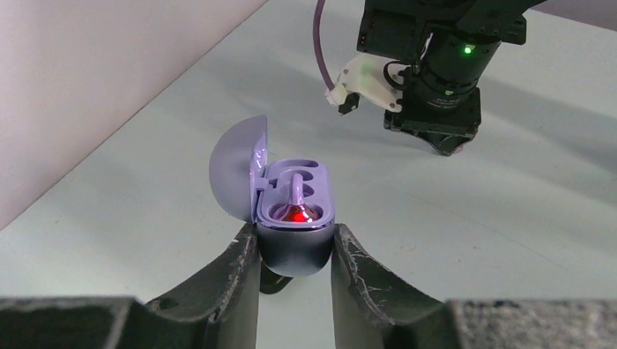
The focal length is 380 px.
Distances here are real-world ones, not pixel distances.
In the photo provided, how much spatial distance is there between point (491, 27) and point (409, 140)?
23.7cm

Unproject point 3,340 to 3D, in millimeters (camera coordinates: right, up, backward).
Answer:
(-25, -14, -31)

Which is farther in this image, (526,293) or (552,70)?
(552,70)

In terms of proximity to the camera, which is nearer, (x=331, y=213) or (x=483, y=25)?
(x=331, y=213)

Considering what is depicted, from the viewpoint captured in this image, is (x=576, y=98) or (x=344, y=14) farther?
(x=344, y=14)

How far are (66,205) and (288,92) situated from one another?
353mm

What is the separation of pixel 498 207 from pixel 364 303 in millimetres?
432

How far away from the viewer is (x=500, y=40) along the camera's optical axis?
314 mm

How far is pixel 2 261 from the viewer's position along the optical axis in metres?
0.469

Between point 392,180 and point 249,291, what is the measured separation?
1.341 ft

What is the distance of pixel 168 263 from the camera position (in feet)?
1.472

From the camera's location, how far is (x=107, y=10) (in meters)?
0.502

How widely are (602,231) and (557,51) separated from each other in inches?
12.12

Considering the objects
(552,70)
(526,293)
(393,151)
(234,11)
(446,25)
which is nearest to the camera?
(446,25)

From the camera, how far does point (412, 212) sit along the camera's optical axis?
0.457 m

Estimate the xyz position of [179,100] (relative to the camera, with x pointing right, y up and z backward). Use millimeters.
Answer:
(-206, 117, -604)

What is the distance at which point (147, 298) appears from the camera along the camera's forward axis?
0.426 m

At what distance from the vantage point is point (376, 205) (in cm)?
46.6

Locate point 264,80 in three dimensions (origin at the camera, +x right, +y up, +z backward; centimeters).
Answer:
(-7.0, 15.0, -61.0)

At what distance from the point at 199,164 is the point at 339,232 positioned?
427 millimetres

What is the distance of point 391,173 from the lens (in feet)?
1.611

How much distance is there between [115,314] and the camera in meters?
0.034

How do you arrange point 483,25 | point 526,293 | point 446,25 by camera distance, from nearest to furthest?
point 483,25 < point 446,25 < point 526,293
